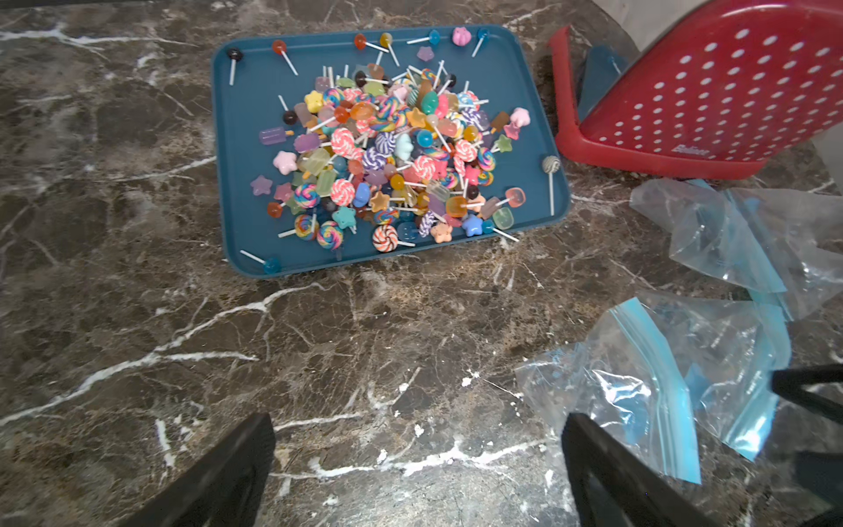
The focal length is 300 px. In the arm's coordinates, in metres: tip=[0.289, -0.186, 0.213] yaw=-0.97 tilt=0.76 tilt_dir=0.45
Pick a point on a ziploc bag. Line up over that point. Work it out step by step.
Ziploc bag: at (739, 343)
Where the gripper would land: (388, 381)
Error right in the picture ~ 0.372 m
Error up in the picture ~ 0.033 m
Picture right, in the arm's axes = (cos(yaw), sin(yaw)) = (cos(-0.97), sin(-0.97)) = (0.565, -0.825)
Picture up, in the arm's axes = (-sin(yaw), cos(yaw)) = (0.825, 0.565)
Move = error right * picture right + error up * picture up = 0.372 * (0.565, -0.825) + 0.033 * (0.825, 0.565) = (0.237, -0.288) m
New position = tip + move = (0.289, -0.186) + (0.237, -0.288) = (0.526, -0.474) m
Distance to move = sqrt(0.237**2 + (-0.288)**2) = 0.373 m
Lined up already (within 0.02 m)? 0.373 >= 0.02, so no
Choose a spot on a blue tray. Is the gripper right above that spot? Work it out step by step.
Blue tray: at (247, 105)
Where the gripper would land: (388, 381)
Error right in the picture ~ -0.165 m
Error up in the picture ~ 0.276 m
Picture right, in the arm's axes = (cos(yaw), sin(yaw)) = (cos(-0.97), sin(-0.97)) = (0.565, -0.825)
Picture up, in the arm's axes = (-sin(yaw), cos(yaw)) = (0.825, 0.565)
Move = error right * picture right + error up * picture up = -0.165 * (0.565, -0.825) + 0.276 * (0.825, 0.565) = (0.134, 0.292) m
New position = tip + move = (0.289, -0.186) + (0.134, 0.292) = (0.423, 0.106) m
Distance to move = sqrt(0.134**2 + 0.292**2) = 0.321 m
Lined up (within 0.02 m)? 0.321 >= 0.02, so no
